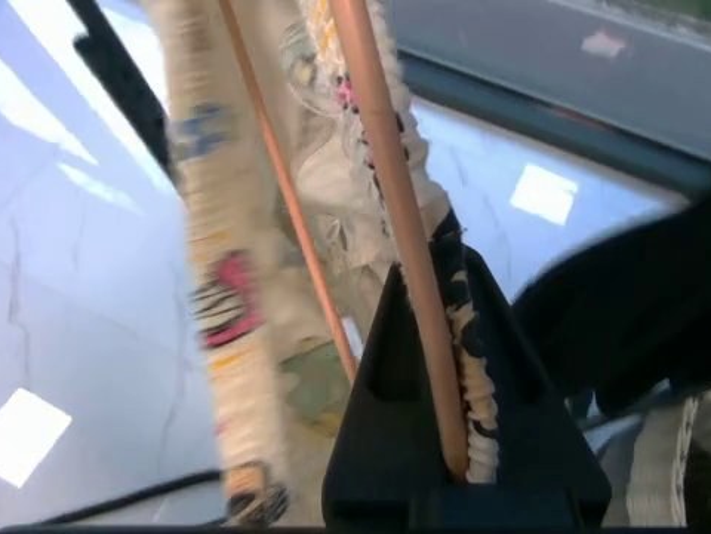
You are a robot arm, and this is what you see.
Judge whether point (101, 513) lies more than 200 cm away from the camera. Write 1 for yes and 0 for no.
0
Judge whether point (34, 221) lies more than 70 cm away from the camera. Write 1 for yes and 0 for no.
1
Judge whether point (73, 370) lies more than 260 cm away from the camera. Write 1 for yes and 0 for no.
0
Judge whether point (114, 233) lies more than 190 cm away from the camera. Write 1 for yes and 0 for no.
0
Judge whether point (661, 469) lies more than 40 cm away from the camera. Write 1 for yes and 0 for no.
1
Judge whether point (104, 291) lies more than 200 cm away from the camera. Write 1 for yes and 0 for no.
0
